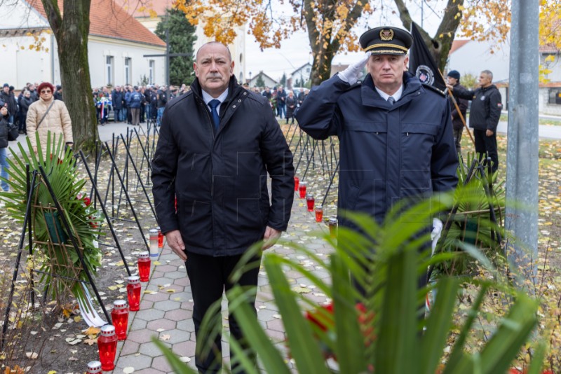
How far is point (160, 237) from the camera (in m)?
7.117
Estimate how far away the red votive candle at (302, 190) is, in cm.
1021.9
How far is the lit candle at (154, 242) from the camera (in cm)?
651.6
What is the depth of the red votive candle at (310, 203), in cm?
894.5
